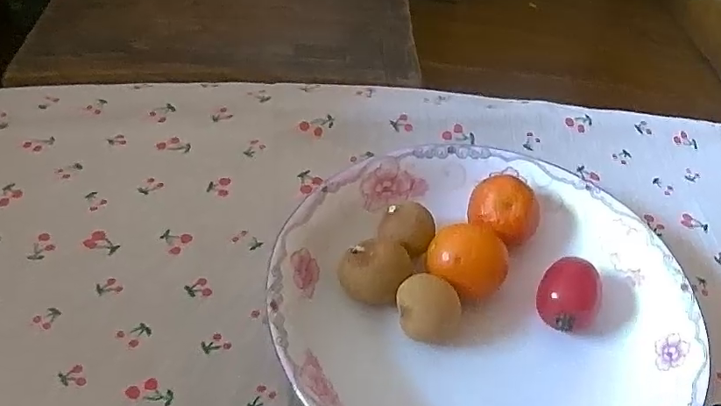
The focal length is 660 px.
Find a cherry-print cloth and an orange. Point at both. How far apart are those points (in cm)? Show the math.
Cherry-print cloth: at (35, 300), depth ~ 27.3 cm
Orange: at (469, 256), depth ~ 26.7 cm
Gap across the image ~ 19.1 cm
Depth gap = 27.3 - 26.7 = 0.6 cm
Straight-line distance = sqrt(gap across the image**2 + depth gap**2) = sqrt(19.1**2 + 0.6**2) = 19.1 cm
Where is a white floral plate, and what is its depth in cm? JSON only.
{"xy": [532, 395], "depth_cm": 25.9}
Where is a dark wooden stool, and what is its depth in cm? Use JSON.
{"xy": [113, 26], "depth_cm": 41.6}
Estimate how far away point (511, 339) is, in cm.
27.5
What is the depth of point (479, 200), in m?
0.293
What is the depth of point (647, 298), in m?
0.277
